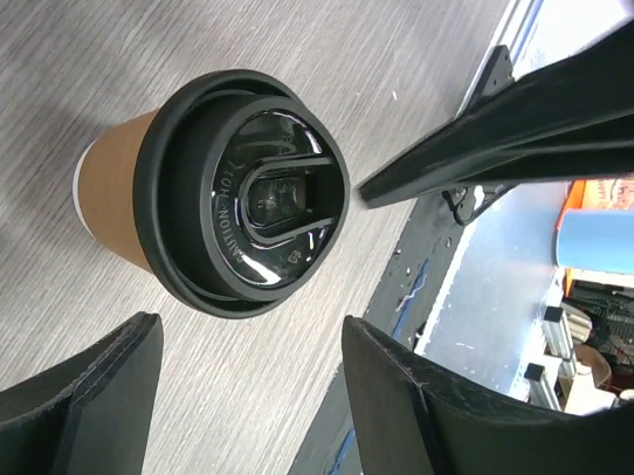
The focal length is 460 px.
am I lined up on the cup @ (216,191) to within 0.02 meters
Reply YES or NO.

NO

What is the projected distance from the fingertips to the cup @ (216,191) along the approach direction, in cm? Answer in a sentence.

The axial distance from the jaws to the cup @ (216,191) is 2.6 centimeters.

